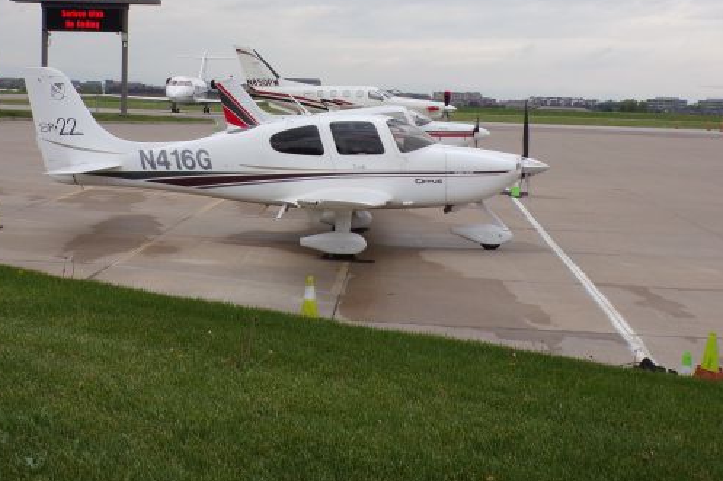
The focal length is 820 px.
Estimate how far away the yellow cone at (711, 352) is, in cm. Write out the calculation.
Edges: (710, 332), (713, 372)
True span ~ 33.6 cm
Span in the image = sqrt((713 - 710)**2 + (372 - 332)**2) = 40 px
Depth = focal length * true span / span in the image = 820 * 33.6 / 40 = 688.8 cm
